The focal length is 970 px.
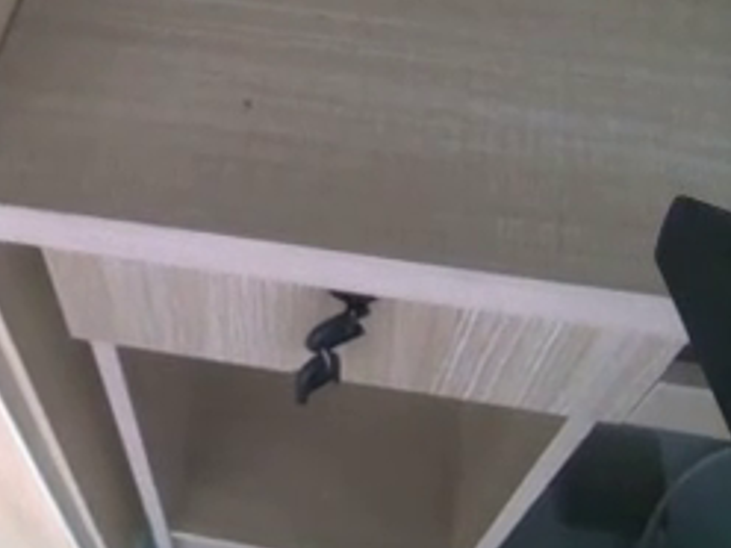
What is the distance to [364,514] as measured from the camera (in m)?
0.951

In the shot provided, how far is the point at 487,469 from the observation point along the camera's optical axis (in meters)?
0.817

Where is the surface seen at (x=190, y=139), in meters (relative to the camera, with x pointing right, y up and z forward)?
(-0.077, 0.058, 0.412)

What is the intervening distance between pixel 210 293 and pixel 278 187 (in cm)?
7.7

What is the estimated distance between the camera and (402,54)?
17.80 inches

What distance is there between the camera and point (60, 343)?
0.576 m

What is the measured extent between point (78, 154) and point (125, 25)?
0.078 metres

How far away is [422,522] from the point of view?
3.134 feet

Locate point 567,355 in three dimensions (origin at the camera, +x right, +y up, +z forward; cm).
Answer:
(9.3, -3.9, 47.8)

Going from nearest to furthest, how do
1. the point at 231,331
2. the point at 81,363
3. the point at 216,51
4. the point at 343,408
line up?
the point at 216,51 < the point at 231,331 < the point at 81,363 < the point at 343,408

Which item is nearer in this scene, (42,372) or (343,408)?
(42,372)

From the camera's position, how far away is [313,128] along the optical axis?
1.389 feet

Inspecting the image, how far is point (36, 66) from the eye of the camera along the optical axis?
0.424 metres

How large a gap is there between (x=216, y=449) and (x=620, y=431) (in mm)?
483

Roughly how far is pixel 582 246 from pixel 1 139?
9.81 inches

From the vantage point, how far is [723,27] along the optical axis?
481 millimetres

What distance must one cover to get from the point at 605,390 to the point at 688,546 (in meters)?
0.682

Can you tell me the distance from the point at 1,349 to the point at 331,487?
0.512 m

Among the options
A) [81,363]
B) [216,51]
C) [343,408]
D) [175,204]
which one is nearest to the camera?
[175,204]

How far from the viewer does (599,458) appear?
1145 mm

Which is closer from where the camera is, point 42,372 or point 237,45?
point 237,45

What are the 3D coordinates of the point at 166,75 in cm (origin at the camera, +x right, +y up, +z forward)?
(-9.1, 9.1, 42.9)

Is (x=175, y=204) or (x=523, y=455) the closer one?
(x=175, y=204)
